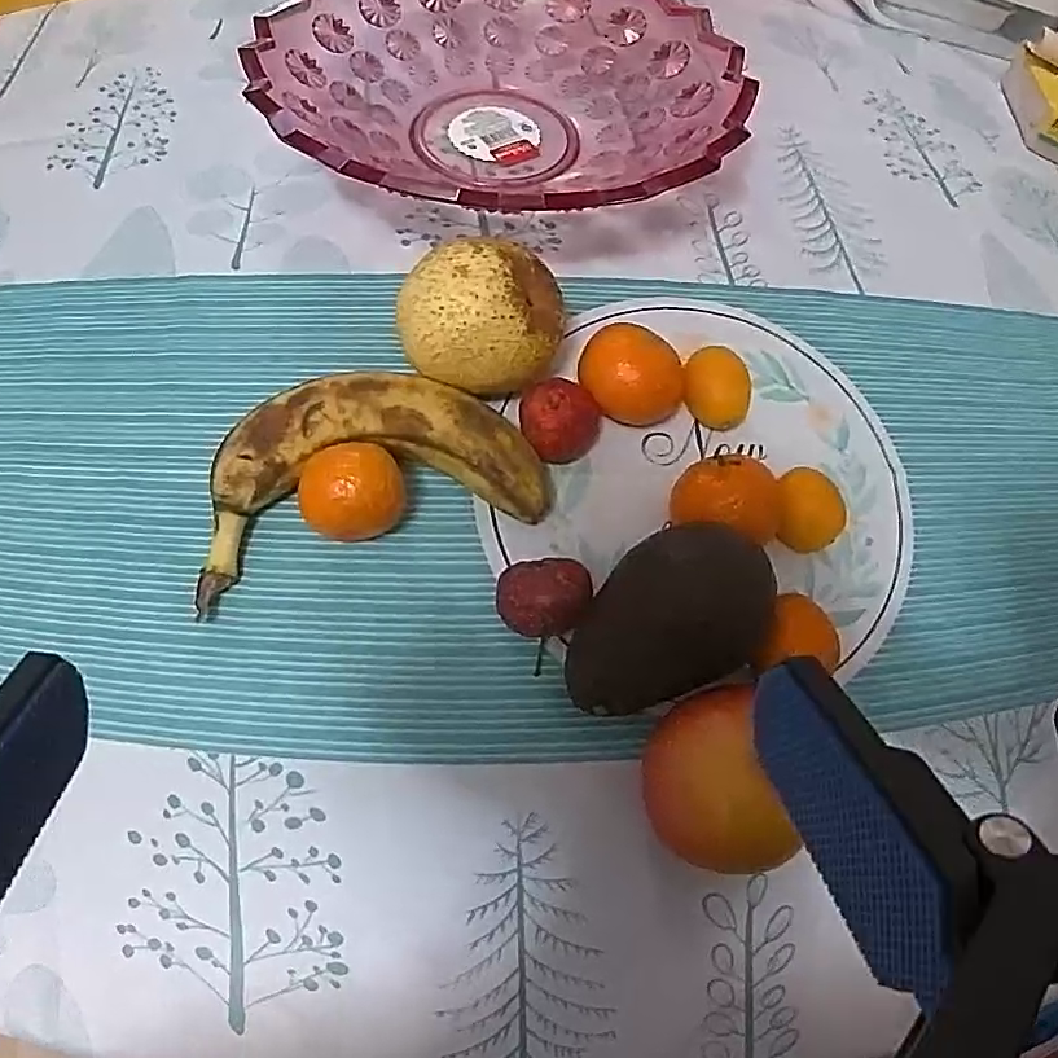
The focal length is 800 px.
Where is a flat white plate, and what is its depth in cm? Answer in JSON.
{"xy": [870, 466], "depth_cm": 32.8}
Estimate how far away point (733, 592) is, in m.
0.251
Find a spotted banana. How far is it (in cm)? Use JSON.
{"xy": [378, 434], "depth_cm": 31.6}
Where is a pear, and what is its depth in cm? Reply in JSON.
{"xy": [478, 333], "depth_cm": 30.1}
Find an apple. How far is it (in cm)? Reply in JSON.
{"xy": [715, 784], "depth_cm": 21.4}
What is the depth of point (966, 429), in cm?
33.8
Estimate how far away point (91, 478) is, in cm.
33.4
